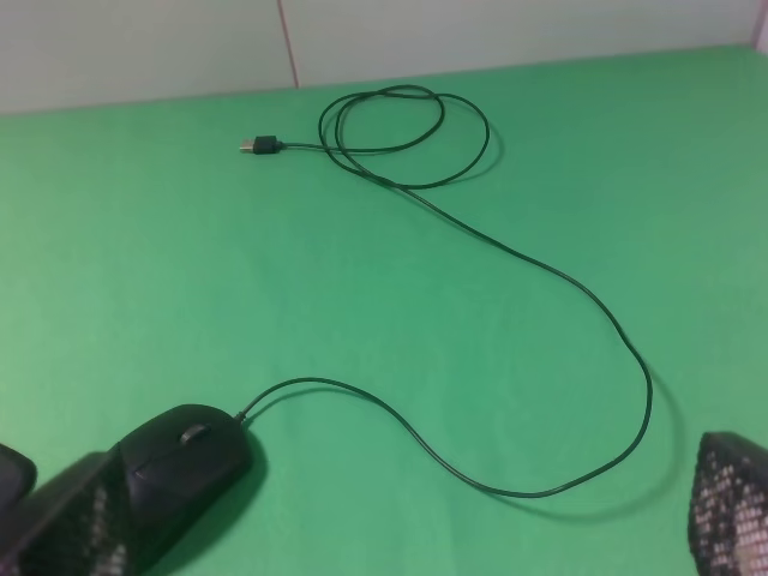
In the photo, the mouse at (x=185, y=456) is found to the left of the gripper.
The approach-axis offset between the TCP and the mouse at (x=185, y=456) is 0.224 m.
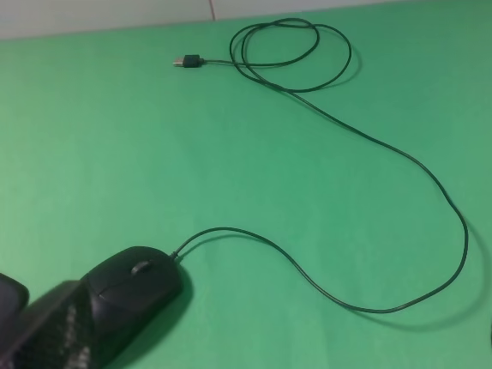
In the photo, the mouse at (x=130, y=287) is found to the left of the gripper.
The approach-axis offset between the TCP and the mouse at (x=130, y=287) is 0.221 m.
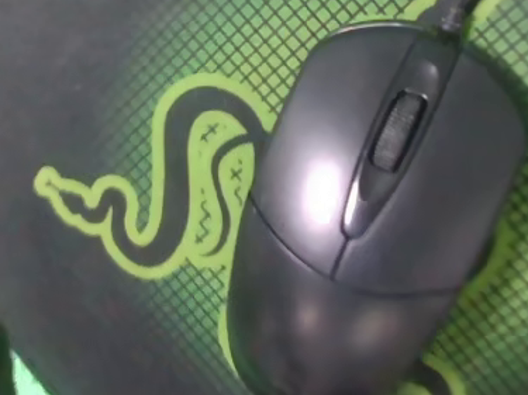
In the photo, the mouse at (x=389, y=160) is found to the right of the gripper.
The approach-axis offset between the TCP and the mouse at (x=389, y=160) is 0.081 m.
